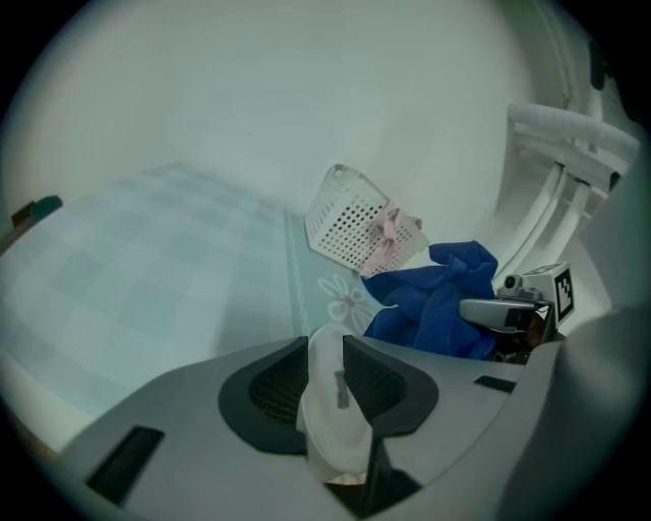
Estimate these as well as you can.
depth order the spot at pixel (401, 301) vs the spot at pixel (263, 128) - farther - the spot at pixel (263, 128)
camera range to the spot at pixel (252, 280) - 201 millimetres
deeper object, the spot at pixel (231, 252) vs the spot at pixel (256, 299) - the spot at pixel (231, 252)
